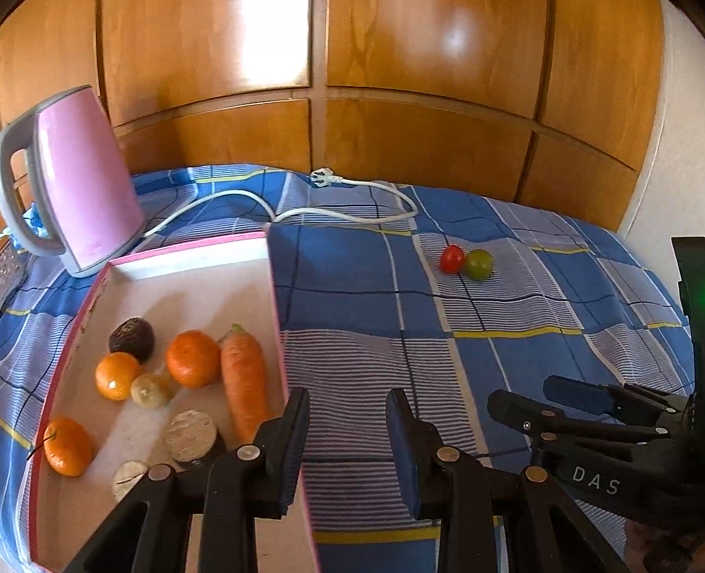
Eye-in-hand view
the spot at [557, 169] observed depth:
46.7 cm
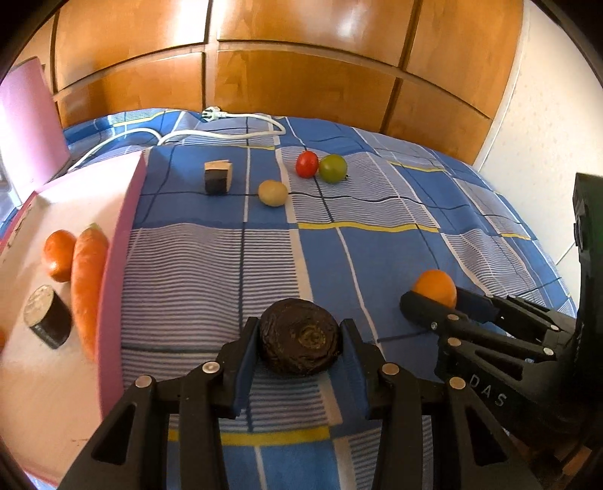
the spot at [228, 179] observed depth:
20.5 cm
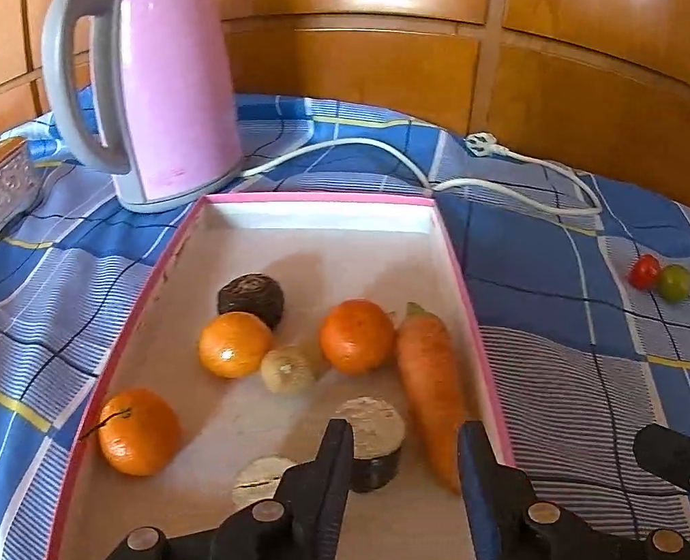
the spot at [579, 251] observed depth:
32.2 cm
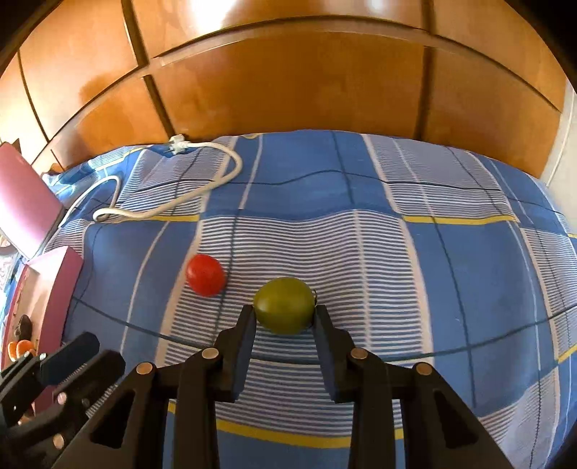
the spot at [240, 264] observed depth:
15.7 cm
